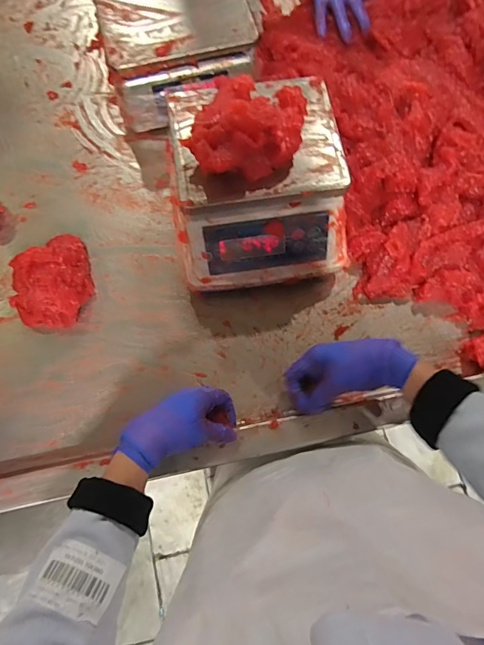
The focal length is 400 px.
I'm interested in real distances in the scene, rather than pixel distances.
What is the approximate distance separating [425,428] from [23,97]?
804 millimetres

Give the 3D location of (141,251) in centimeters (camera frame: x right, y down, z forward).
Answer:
(-15.5, -11.0, 62.4)

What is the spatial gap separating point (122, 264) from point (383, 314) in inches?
15.64

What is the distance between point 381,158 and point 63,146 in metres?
0.514

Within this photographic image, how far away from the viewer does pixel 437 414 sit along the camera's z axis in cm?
43.1

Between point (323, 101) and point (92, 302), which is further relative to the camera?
point (92, 302)

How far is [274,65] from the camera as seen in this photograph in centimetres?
63.8

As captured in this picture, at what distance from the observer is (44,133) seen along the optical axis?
2.240 feet

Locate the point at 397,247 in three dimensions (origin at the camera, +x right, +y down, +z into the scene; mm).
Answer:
(220, -107, 572)

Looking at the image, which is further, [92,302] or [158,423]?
[92,302]

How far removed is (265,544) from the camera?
0.841 feet

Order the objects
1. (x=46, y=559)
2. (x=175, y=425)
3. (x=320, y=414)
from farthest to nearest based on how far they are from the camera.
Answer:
(x=320, y=414), (x=175, y=425), (x=46, y=559)

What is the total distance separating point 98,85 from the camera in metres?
0.702

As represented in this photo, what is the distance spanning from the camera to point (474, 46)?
0.601 metres

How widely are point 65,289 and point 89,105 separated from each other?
0.354 m

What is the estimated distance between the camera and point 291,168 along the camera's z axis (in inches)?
19.34

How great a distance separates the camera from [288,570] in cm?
21.2

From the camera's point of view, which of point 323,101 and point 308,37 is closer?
point 323,101

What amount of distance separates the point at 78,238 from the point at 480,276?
591 mm

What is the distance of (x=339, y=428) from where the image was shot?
1.672 feet

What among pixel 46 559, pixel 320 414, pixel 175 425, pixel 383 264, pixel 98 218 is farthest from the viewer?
pixel 98 218

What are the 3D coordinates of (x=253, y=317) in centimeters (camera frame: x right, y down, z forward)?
(1.6, -0.7, 59.6)

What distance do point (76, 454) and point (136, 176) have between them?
17.02 inches
